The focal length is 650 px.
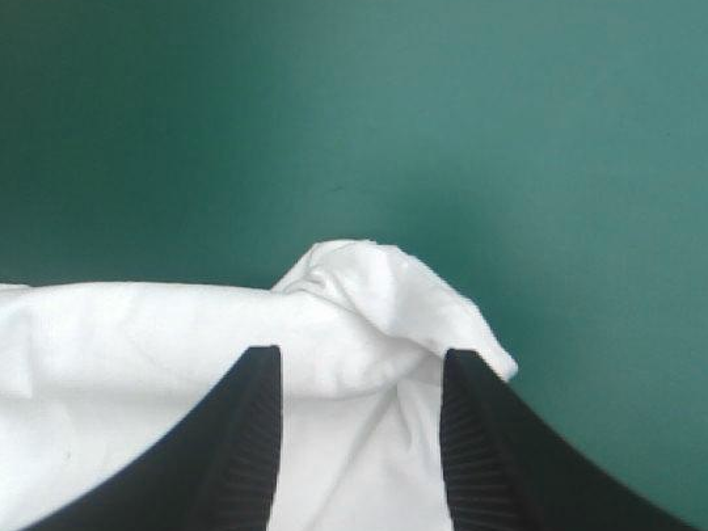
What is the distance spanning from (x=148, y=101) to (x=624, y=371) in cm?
18.1

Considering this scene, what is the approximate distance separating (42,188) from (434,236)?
0.458ft

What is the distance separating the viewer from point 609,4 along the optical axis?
19.8cm

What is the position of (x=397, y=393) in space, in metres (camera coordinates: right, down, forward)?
(0.013, 0.039, 0.202)

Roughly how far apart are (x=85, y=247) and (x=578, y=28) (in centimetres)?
18.1

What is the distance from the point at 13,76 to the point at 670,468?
256 mm

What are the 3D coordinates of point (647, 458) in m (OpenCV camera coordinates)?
(0.092, 0.060, 0.209)

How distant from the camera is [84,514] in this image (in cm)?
7.0

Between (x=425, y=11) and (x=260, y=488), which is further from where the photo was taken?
(x=425, y=11)

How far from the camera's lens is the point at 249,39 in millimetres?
216

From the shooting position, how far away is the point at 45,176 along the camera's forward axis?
230mm

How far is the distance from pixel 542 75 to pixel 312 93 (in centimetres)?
7.4

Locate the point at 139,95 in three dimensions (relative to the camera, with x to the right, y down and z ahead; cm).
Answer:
(-7.4, -5.9, 22.3)

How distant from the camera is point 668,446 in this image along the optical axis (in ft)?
0.68

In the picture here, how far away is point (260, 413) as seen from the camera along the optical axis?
0.330ft

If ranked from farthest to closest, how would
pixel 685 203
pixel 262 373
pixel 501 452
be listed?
pixel 685 203, pixel 262 373, pixel 501 452

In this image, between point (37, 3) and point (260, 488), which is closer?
point (260, 488)

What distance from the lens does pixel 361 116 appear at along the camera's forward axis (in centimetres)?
21.2

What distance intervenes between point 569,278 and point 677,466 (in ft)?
0.22

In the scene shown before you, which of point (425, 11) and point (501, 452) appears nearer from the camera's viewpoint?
point (501, 452)

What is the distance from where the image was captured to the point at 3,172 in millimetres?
232

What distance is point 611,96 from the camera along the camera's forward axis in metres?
0.20

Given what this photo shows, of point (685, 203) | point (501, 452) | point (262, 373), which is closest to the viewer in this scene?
point (501, 452)
